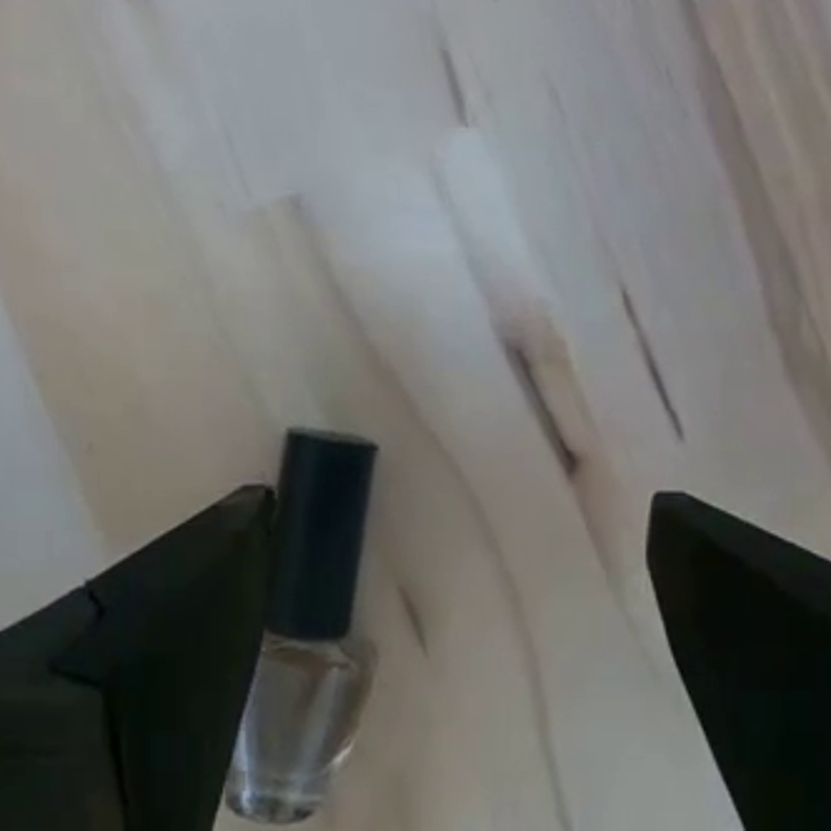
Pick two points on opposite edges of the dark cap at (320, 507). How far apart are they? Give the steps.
True span ≈ 3.4 cm
Opposite edges: (301, 639), (332, 434)
Apparent span = sqrt((332 - 301)^2 + (639 - 434)^2) = 207 px
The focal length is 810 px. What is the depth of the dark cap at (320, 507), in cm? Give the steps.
Depth = focal length * true span / apparent span = 810 * 3.4 / 207 = 13.3 cm
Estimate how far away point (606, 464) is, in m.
0.146
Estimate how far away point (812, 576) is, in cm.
7.6
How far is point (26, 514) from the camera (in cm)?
14.2
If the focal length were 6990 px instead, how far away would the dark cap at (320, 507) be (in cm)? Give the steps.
Depth = focal length * true span / apparent span = 6990 * 3.4 / 207 = 114.8 cm
